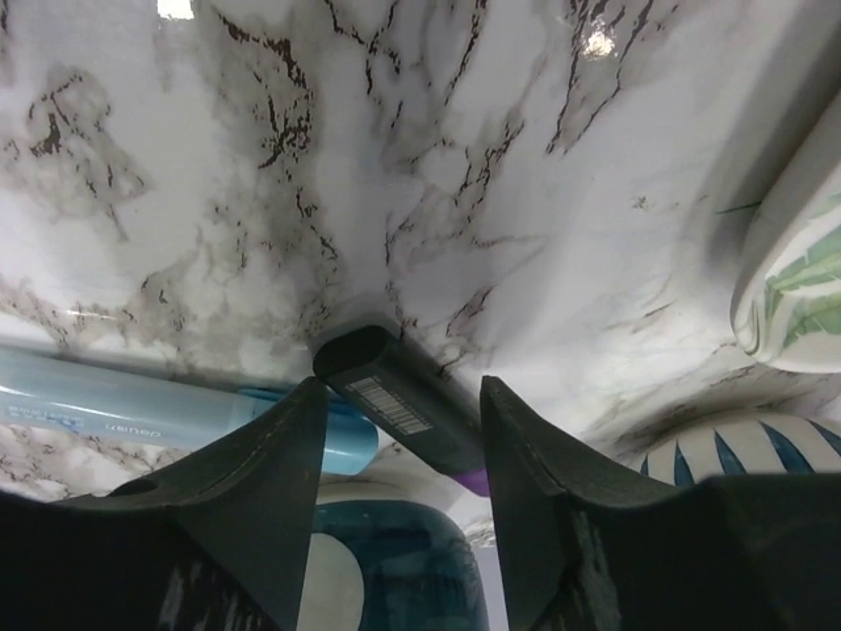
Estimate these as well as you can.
Q: Along the approach direction, how far must the gripper still advance to reach the leaf-print tray seen at x=786, y=299 (mm)? Number only.
A: 5
Q: Tell me whether the leaf-print tray seen at x=786, y=299 sits left of the fingers. (Y/N)
A: N
Q: how much to nudge the hand left or right for the purple highlighter seen at x=365, y=364
In mm, please.
A: left 9
